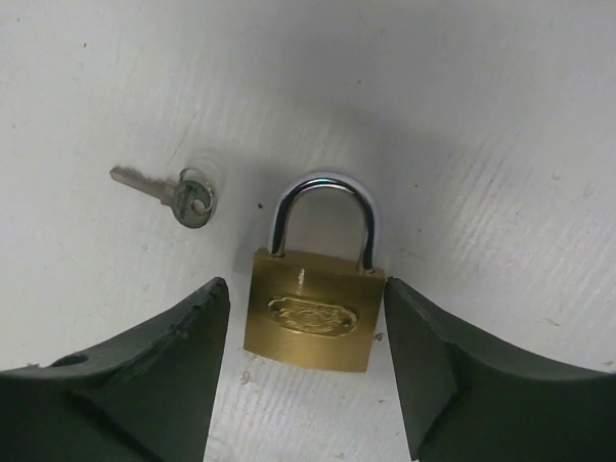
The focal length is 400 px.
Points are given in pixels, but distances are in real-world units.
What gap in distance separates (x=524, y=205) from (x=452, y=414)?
0.087m

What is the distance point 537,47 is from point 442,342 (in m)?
0.101

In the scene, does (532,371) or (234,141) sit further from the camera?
(234,141)

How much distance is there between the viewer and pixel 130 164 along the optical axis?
0.154 metres

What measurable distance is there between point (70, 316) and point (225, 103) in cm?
11.7

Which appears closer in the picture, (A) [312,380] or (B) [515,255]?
(B) [515,255]

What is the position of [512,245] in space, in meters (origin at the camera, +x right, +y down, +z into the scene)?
(0.073, 0.005, 0.141)

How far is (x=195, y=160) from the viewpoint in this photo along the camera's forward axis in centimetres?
15.0

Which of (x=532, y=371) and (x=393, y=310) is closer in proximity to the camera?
(x=532, y=371)

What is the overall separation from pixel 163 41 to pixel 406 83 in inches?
3.41

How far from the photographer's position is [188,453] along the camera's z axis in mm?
99

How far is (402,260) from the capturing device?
5.82 inches

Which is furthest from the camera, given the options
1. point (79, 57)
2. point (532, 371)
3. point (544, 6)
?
point (79, 57)

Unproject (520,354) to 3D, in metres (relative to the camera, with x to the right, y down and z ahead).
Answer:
(0.043, 0.025, 0.079)

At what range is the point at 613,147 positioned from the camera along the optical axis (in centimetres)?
12.9

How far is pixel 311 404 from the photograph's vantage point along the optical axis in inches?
6.61

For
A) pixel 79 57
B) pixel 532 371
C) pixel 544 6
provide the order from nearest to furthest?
1. pixel 532 371
2. pixel 544 6
3. pixel 79 57

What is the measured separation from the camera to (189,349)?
3.90 inches

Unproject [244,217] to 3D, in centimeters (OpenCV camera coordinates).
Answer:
(-2.4, -0.5, 15.3)

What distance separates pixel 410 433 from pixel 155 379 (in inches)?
2.94

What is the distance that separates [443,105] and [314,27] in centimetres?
5.1

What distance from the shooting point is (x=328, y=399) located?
166mm

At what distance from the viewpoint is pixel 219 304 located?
0.131m
